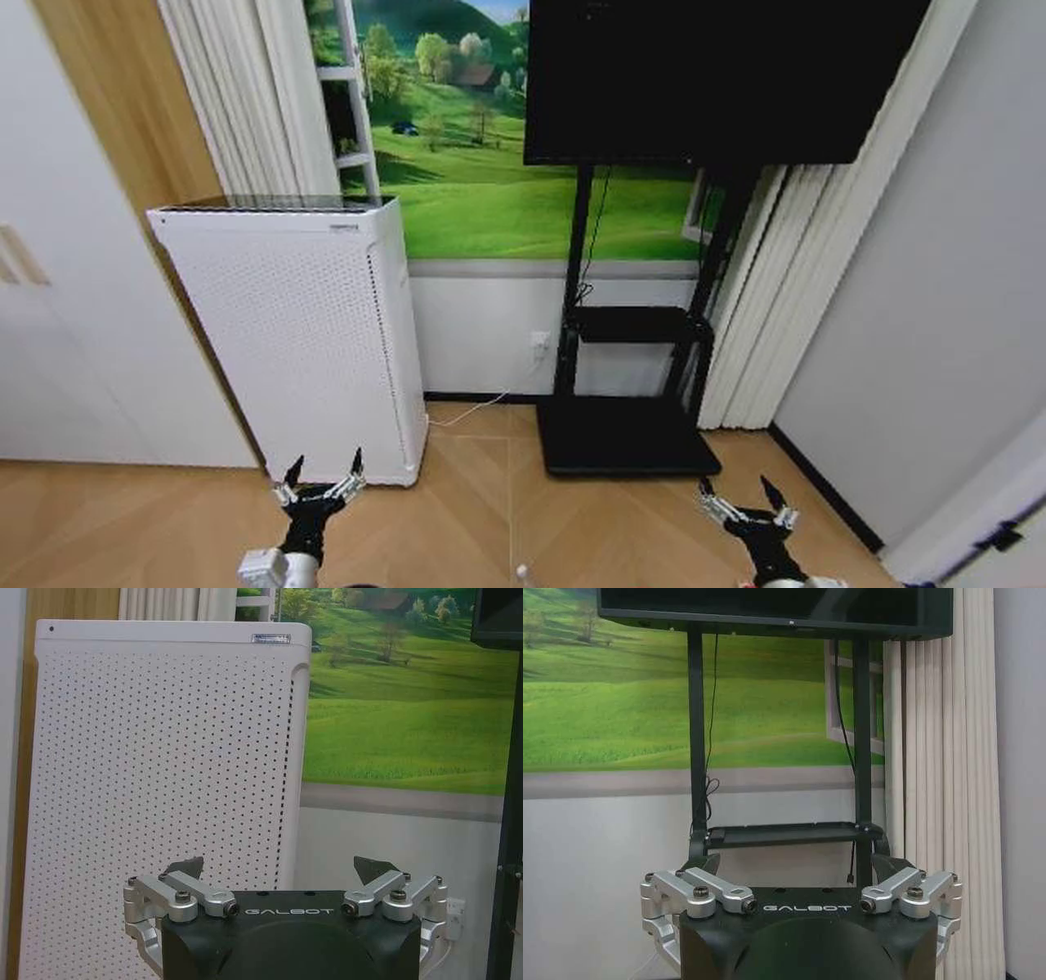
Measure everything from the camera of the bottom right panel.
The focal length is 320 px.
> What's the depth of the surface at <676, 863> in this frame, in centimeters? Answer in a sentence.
The surface at <676, 863> sits 108.1 centimeters from the camera.
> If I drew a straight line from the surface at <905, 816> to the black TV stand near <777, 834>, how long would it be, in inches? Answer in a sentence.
A straight line from the surface at <905, 816> to the black TV stand near <777, 834> would be 17.2 inches long.
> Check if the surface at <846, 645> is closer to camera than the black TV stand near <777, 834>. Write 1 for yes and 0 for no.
0
